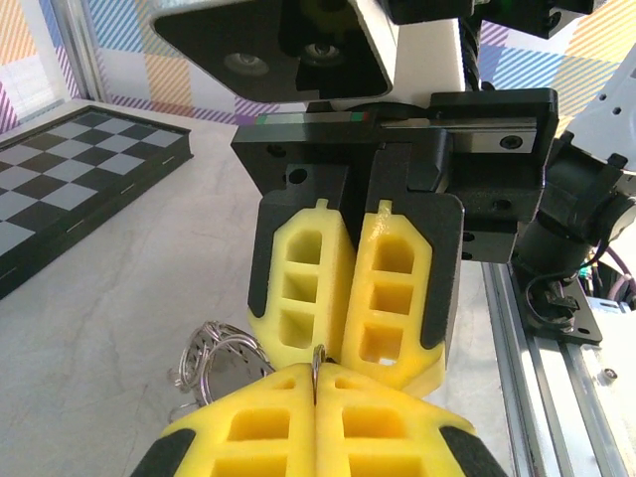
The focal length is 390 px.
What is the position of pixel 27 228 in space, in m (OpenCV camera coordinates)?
(-0.274, -0.011, 0.371)

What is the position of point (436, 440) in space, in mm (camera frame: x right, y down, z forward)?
(19, 31, 60)

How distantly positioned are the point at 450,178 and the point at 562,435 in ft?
0.946

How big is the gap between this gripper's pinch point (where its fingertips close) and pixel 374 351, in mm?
20

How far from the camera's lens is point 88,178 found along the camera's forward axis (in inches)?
17.52

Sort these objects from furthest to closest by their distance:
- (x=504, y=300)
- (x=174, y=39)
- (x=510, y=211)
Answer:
(x=504, y=300)
(x=510, y=211)
(x=174, y=39)

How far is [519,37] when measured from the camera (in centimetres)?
57.9

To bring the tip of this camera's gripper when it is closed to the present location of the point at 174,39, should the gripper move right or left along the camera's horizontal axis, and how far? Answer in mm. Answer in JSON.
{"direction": "left", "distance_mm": 29}

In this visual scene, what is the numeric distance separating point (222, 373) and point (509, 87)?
0.614 m

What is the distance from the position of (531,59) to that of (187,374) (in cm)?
64.6

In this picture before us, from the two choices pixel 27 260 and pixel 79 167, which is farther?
pixel 79 167

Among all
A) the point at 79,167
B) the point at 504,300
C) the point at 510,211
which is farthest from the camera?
the point at 79,167

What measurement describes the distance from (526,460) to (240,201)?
0.393 metres

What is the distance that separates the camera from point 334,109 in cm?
13.2

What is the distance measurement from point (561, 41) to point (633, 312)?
16.05 inches

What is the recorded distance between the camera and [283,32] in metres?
0.076

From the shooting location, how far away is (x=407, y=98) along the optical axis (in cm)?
12.0

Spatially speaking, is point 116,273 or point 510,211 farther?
point 116,273

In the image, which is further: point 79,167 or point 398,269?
point 79,167

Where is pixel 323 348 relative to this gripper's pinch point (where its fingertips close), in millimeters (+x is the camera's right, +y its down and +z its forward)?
(2, -6, 12)

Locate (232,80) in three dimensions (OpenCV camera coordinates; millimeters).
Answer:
(-20, -39, 96)

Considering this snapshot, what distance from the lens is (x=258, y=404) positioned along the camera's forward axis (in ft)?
0.237

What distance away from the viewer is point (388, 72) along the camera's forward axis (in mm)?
84

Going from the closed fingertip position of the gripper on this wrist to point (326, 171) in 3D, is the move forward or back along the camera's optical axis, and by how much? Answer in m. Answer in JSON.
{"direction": "forward", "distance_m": 0.027}

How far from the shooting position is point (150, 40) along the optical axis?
2.310ft

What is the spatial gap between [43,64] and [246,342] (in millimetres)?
683

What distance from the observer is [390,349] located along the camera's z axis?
103 mm
